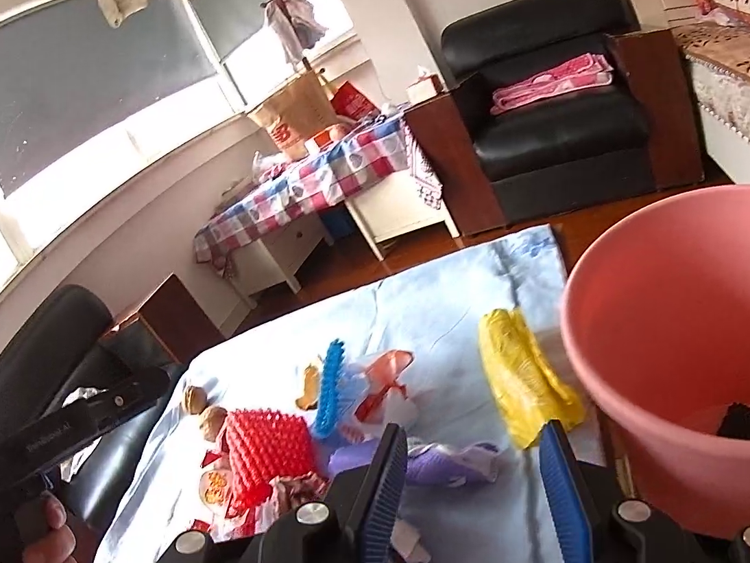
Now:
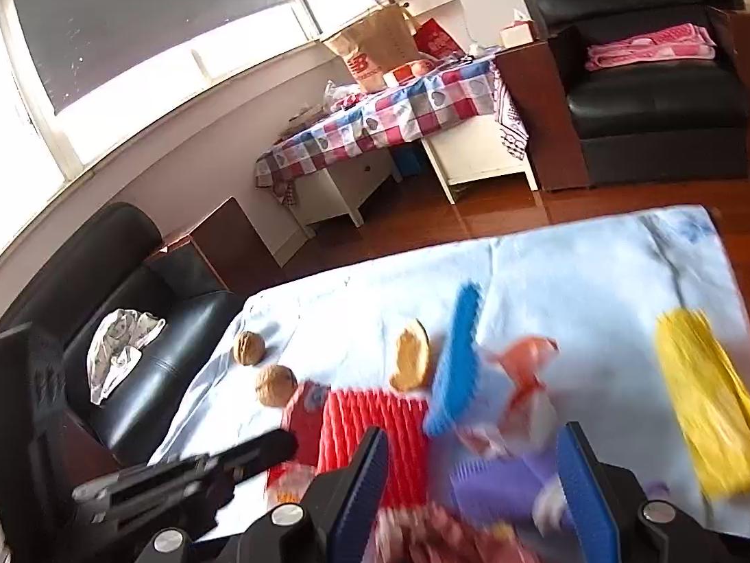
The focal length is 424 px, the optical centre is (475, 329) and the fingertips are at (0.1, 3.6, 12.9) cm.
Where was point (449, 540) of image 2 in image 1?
[315, 491]
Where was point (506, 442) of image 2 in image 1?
[371, 431]
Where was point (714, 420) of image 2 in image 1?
[517, 388]
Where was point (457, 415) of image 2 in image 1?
[335, 418]
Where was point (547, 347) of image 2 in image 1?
[404, 357]
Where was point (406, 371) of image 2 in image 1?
[310, 395]
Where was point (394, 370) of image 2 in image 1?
[300, 395]
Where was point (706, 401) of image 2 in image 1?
[510, 374]
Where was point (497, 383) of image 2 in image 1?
[360, 388]
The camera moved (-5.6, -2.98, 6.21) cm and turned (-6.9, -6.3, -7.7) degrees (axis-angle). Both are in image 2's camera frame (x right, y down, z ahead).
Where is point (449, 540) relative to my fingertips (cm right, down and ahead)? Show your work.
Same point in image 1: (315, 491)
Lens distortion: large, but it has little effect on this depth
Corrected for the turn = (315, 491) rotated by (6.9, 6.3, 7.7) degrees = (355, 412)
Disparity in y = 412 - 540 = -128 px
Pixels from centre = 412 - 329 = 83 px
Depth = (focal length * move down - pixels from centre * move ahead) / disparity = (424 * (-2.98) - 83 * 6.21) / (-128) = (-1263.52 - 515.43) / (-128) = -1778.95 / (-128) = 13.9 cm
Right of the camera ≈ -1.0 cm
Down from the camera ≈ 7.6 cm
From the fingertips = (right, down, depth) - fingertips = (-1.0, 7.6, 13.9) - (0.1, 3.6, 12.9) = (-1.1, 4.0, 1.0) cm
Would the fingertips close on that exact spot? no
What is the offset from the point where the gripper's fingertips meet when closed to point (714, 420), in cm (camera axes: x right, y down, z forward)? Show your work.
Same point in image 1: (517, 388)
Lens distortion: too large to triangulate
Depth ≈ 15.0 cm
Right of the camera ≈ 9.7 cm
Down from the camera ≈ 3.7 cm
From the fingertips = (right, down, depth) - fingertips = (9.7, 3.7, 15.0) - (0.1, 3.6, 12.9) = (9.6, 0.1, 2.1) cm
Would the fingertips close on that exact spot? no
